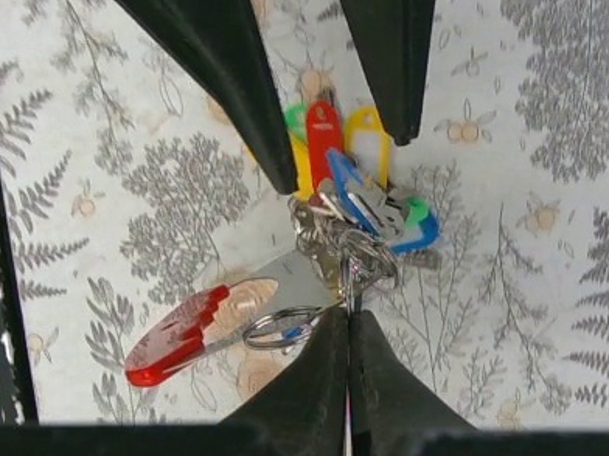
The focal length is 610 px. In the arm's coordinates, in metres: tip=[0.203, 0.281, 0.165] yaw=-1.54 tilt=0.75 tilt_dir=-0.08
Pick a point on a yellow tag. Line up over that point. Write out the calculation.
Yellow tag: at (367, 140)
Where the gripper would land: (320, 242)
Offset right in the image ~ 0.024 m
Offset up in the image ~ 0.050 m
Image right, in the arm's axes = (cos(yaw), sin(yaw)) = (cos(-1.54), sin(-1.54)) = (0.031, -1.000)
Image up, in the arm's axes = (-sin(yaw), cos(yaw)) = (1.000, 0.031)
Move = offset right * image right + offset up * image up = 0.024 * (0.031, -1.000) + 0.050 * (1.000, 0.031) = (0.051, -0.022) m
Goal = tip + move = (0.203, 0.281) + (0.051, -0.022) = (0.254, 0.259) m
Distance to move = sqrt(0.051**2 + (-0.022)**2) = 0.056 m
Lined up already (within 0.02 m)? 0.056 >= 0.02, so no
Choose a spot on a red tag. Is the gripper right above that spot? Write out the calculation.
Red tag: at (325, 137)
Where the gripper would land: (320, 242)
Offset right in the image ~ 0.002 m
Offset up in the image ~ 0.051 m
Image right, in the arm's axes = (cos(yaw), sin(yaw)) = (cos(-1.54), sin(-1.54)) = (0.031, -1.000)
Image up, in the arm's axes = (-sin(yaw), cos(yaw)) = (1.000, 0.031)
Move = offset right * image right + offset up * image up = 0.002 * (0.031, -1.000) + 0.051 * (1.000, 0.031) = (0.051, 0.000) m
Goal = tip + move = (0.203, 0.281) + (0.051, 0.000) = (0.254, 0.281) m
Distance to move = sqrt(0.051**2 + 0.000**2) = 0.051 m
Lined up (within 0.02 m)? 0.051 >= 0.02, so no
